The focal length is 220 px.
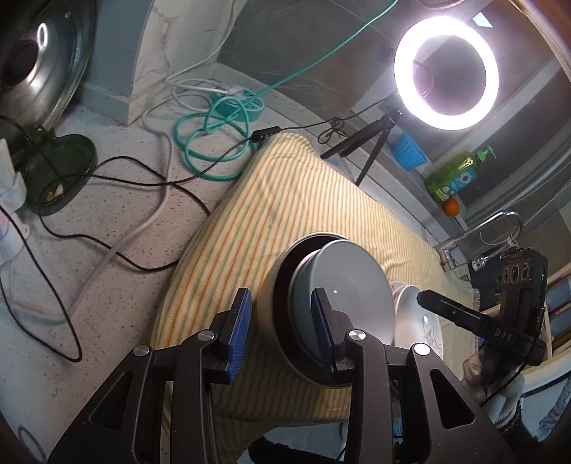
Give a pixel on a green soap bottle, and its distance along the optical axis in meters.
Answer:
(457, 175), 0.489 meters

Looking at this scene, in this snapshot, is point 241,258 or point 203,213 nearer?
point 241,258

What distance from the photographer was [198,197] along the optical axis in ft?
0.894

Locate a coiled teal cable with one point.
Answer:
[214,143]

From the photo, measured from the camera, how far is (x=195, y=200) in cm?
26.8

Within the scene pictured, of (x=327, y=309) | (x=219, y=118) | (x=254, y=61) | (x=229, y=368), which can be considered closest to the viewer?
(x=229, y=368)

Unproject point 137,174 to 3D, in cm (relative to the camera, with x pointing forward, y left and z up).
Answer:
(23.8, 19.2, 8.3)

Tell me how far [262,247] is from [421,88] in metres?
0.420

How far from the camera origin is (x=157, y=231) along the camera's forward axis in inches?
8.83

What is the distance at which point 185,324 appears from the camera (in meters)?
0.172

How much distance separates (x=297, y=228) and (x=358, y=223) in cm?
13.8

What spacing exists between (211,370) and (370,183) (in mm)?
590

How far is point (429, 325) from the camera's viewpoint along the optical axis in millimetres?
299

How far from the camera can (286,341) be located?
0.138m

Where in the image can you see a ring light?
[446,71]

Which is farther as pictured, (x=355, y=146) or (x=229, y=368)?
(x=355, y=146)

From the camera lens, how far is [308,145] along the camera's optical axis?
1.388ft

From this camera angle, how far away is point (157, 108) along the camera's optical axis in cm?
30.4

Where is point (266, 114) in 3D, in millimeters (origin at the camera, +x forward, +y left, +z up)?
(457, 36, 286)

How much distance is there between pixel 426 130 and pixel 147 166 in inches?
29.40

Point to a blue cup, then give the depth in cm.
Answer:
(409, 152), 49.8 cm

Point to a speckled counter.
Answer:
(107, 278)
